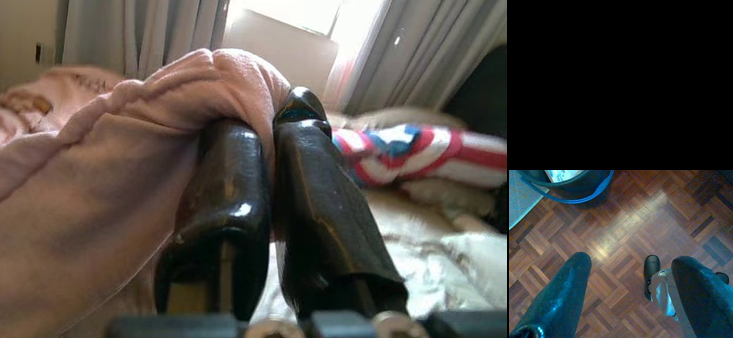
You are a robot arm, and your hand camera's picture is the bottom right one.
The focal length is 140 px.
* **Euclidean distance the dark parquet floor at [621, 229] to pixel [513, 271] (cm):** 57.7
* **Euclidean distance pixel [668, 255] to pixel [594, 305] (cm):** 41.5
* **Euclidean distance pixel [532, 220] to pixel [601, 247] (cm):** 37.1
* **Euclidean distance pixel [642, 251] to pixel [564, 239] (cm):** 37.6
